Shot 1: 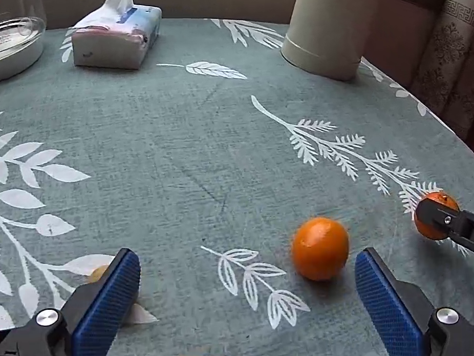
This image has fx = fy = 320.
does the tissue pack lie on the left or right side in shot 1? left
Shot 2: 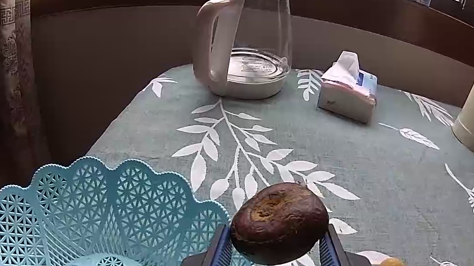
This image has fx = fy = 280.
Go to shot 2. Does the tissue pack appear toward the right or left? right
